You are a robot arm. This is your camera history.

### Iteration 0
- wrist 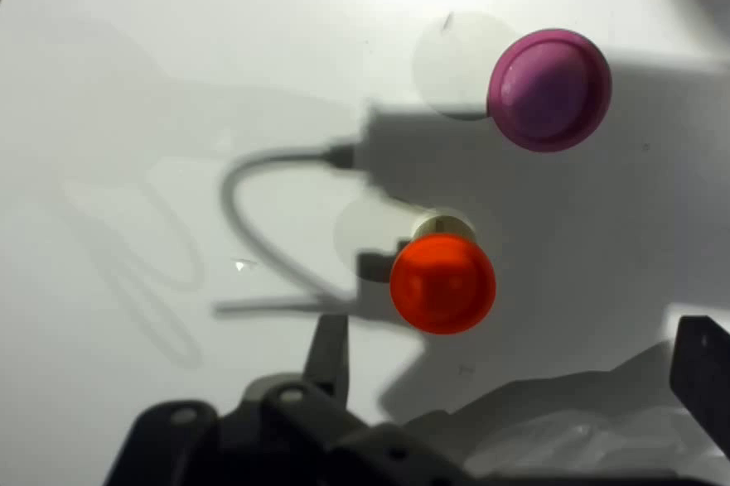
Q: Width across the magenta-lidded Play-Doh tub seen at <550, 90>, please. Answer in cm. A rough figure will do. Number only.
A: 5

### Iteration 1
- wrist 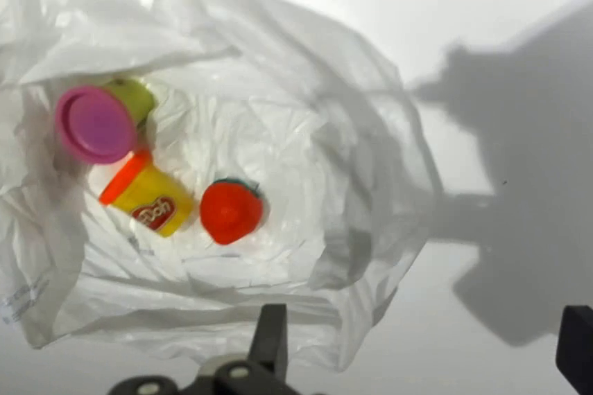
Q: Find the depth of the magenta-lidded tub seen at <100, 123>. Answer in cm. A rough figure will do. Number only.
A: 33

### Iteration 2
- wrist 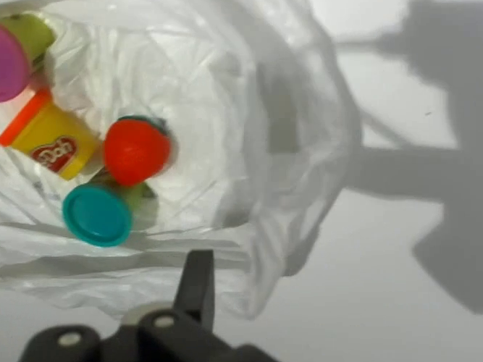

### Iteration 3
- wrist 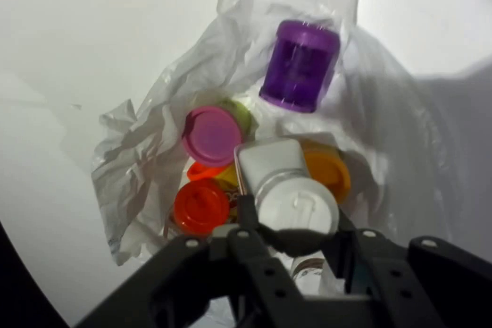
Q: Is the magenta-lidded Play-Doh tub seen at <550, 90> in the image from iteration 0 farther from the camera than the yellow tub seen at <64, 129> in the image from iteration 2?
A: no
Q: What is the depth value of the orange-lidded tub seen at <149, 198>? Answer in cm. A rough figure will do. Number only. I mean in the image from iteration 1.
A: 37
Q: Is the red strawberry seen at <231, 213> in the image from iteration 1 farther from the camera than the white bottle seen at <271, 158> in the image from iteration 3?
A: yes
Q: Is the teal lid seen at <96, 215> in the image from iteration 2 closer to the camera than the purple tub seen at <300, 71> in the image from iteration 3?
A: no
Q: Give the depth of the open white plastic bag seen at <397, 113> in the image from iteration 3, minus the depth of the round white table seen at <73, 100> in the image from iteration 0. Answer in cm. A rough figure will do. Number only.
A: -6
